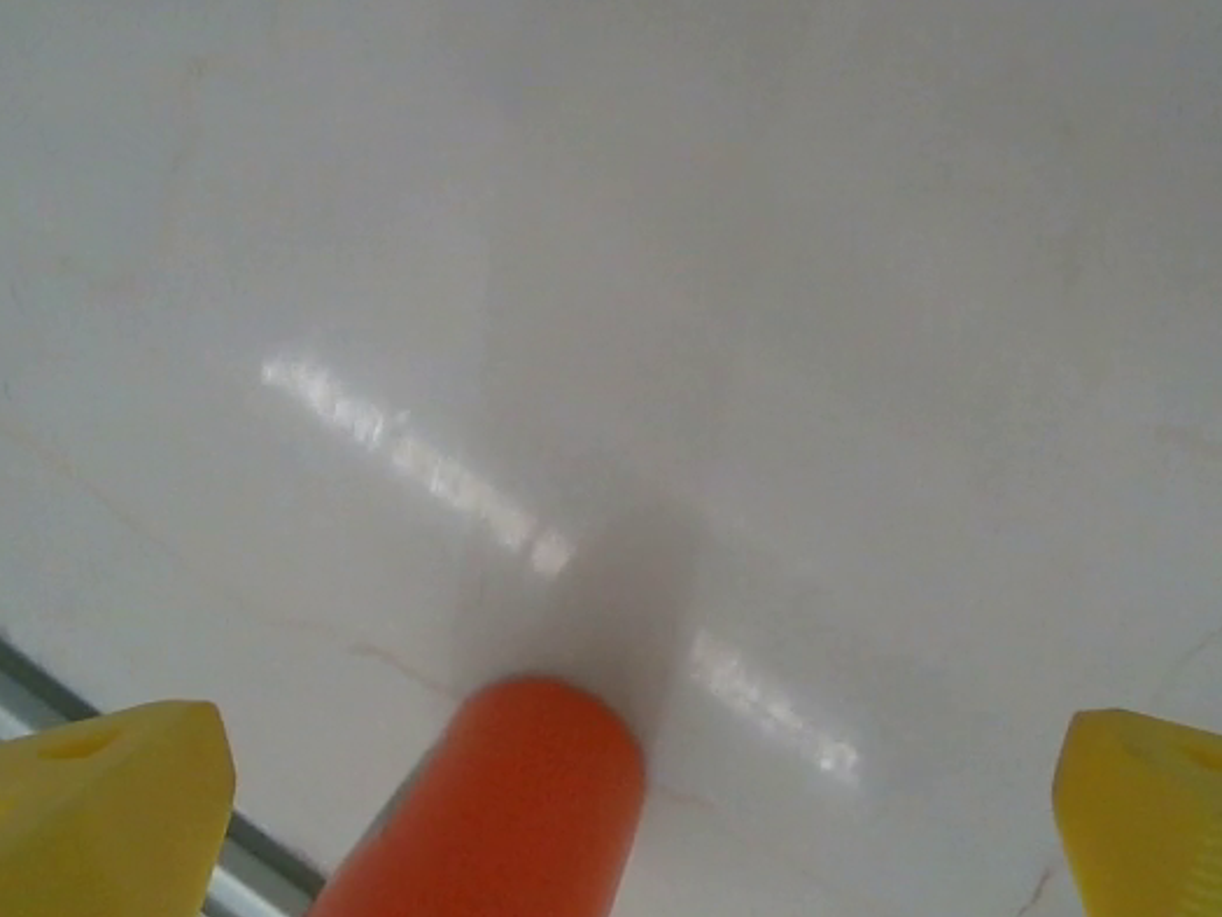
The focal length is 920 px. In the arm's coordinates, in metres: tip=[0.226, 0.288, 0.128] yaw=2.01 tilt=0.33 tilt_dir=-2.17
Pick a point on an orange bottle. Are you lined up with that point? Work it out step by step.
Orange bottle: pixel (486, 876)
Where the gripper would land: (726, 484)
Error right in the picture: about -0.035 m
Error up in the picture: about -0.055 m
Picture right, in the arm's axes = (cos(yaw), sin(yaw)) = (cos(2.01), sin(2.01)) = (-0.425, 0.905)
Picture up, in the arm's axes = (-sin(yaw), cos(yaw)) = (-0.905, -0.425)
Move = error right * picture right + error up * picture up = -0.035 * (-0.425, 0.905) + (-0.055) * (-0.905, -0.425) = (0.065, -0.008) m
Goal = tip + move = (0.226, 0.288) + (0.065, -0.008) = (0.291, 0.280) m
Length of the move = sqrt(0.065^2 + (-0.008)^2) = 0.065 m
Lined up (within 0.02 m)? 0.065 >= 0.02, so no
